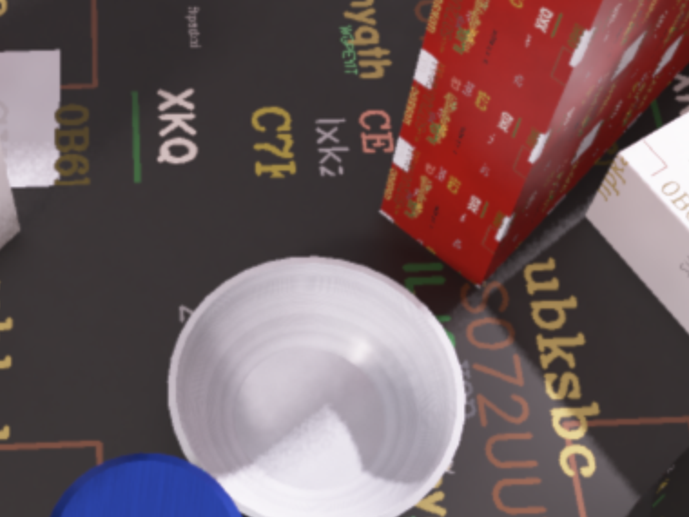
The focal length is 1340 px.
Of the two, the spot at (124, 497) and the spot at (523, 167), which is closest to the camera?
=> Going with the spot at (124, 497).
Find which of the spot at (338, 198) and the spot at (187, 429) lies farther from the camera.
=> I think the spot at (338, 198).
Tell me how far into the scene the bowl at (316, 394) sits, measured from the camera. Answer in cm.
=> 57.7 centimetres.
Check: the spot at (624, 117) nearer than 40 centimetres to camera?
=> no
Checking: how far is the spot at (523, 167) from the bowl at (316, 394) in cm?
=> Approximately 13.3 centimetres.
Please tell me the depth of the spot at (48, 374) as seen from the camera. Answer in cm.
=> It's roughly 57.2 centimetres from the lens.
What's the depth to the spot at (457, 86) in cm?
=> Approximately 51.6 centimetres.
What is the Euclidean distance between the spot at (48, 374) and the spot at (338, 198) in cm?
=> It's about 15.7 centimetres.
